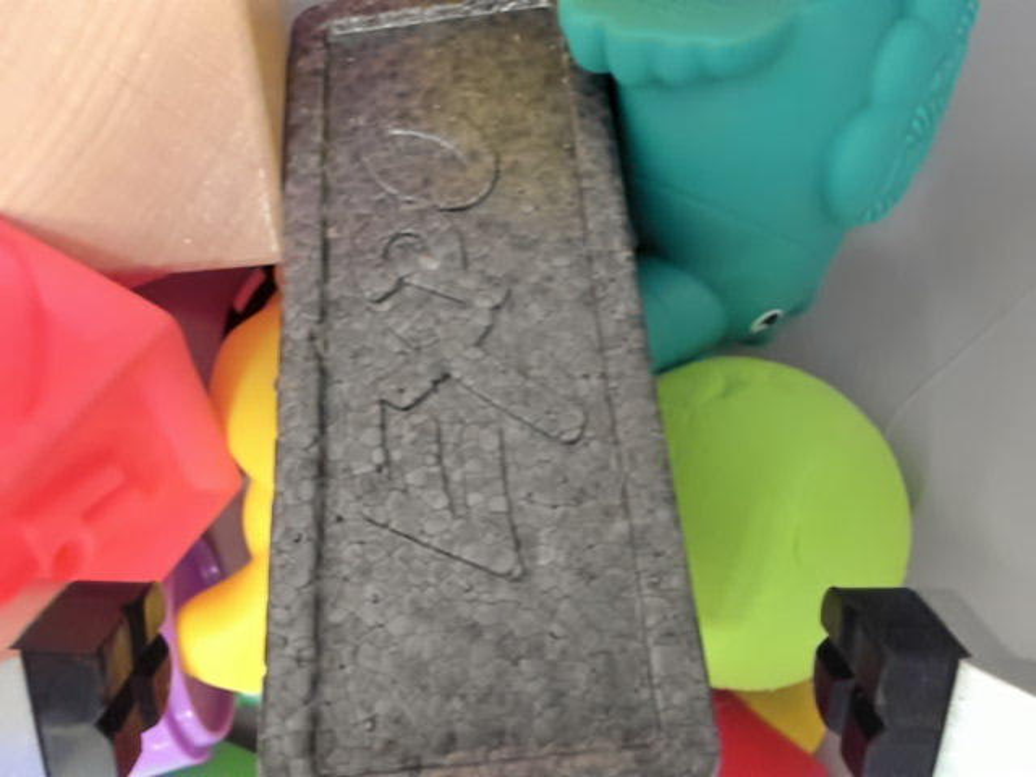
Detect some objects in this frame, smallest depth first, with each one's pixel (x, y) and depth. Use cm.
1. teal rubber toy: [756, 135], 11.8 cm
2. red plastic toy: [115, 460], 12.1 cm
3. wooden block: [138, 136], 12.3 cm
4. lime green ball: [787, 492], 12.9 cm
5. yellow plastic toy: [222, 628], 15.1 cm
6. yellow plastic toy: [792, 711], 15.4 cm
7. purple plastic toy: [198, 716], 15.4 cm

